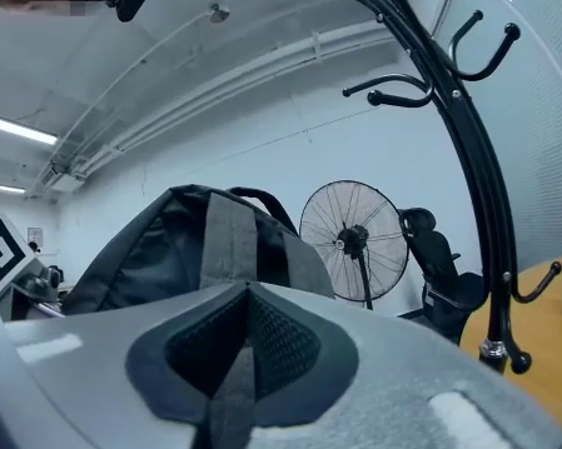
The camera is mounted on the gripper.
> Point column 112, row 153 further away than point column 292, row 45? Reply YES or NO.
YES
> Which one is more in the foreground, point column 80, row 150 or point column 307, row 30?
point column 307, row 30
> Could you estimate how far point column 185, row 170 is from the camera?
about 6.7 ft
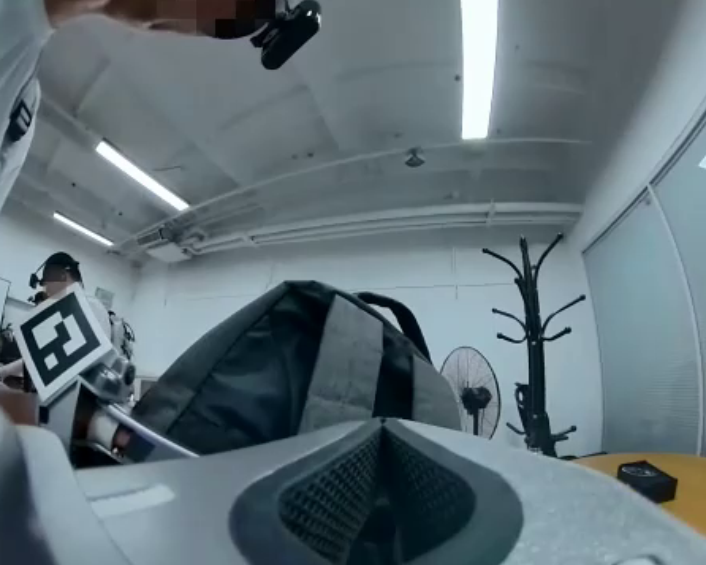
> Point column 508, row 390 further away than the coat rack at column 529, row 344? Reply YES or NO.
YES
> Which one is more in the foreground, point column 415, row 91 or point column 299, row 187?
point column 415, row 91
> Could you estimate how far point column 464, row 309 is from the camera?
about 7.1 ft
